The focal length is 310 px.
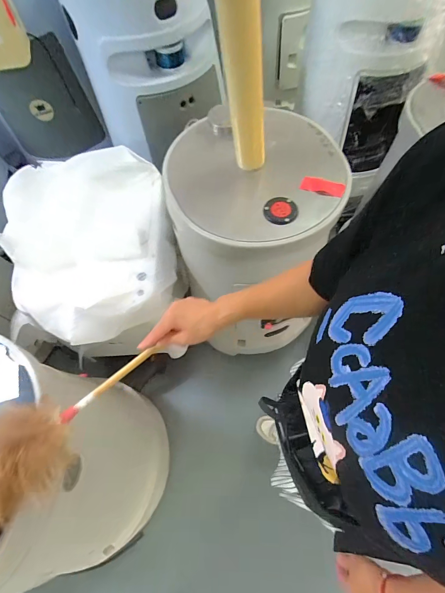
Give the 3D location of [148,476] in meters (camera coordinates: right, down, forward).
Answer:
(-0.275, 0.674, 1.160)

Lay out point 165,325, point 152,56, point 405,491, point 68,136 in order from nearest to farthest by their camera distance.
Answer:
point 405,491 → point 165,325 → point 152,56 → point 68,136

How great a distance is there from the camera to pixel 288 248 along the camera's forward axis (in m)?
0.714

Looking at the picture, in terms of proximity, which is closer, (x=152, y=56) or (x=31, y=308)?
(x=31, y=308)

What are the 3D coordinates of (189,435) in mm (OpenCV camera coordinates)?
(-142, 604, 1339)

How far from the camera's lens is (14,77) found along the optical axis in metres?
1.206

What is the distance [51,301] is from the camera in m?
0.838

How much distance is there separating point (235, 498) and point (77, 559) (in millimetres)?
671

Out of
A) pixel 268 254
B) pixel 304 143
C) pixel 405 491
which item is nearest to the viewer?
pixel 405 491

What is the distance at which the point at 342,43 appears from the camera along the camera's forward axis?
1044mm

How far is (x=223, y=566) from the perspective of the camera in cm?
131.6

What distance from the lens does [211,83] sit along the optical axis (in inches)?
46.01

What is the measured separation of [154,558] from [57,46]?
2.134 meters

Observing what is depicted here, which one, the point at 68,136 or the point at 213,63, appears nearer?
the point at 213,63

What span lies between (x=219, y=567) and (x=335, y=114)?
1960mm

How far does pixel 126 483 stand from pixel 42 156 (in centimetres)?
165.3

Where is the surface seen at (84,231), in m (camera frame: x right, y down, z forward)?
(-0.424, -0.200, 0.957)

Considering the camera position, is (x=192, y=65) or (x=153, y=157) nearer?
(x=192, y=65)

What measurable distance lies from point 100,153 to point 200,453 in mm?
1238

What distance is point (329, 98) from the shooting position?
121.4 cm

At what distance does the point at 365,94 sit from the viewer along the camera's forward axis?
1166 millimetres

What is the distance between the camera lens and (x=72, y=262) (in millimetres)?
896

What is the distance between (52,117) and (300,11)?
1.304m
